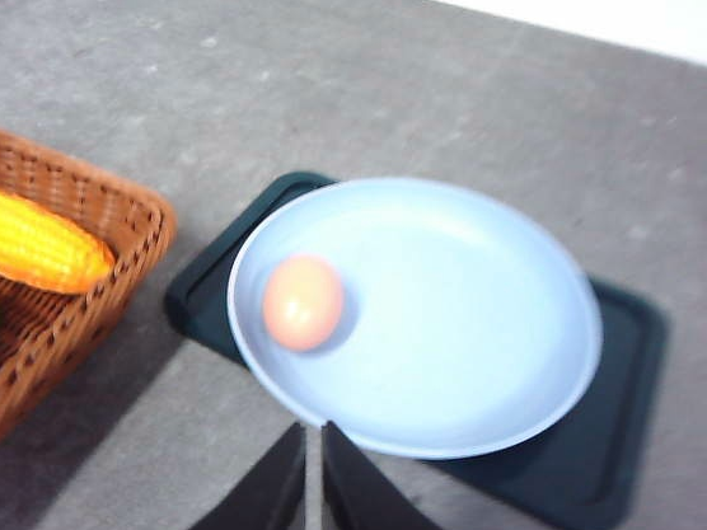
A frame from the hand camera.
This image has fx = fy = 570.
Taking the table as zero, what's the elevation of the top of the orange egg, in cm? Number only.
4.7

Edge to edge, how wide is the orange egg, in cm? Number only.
4.1

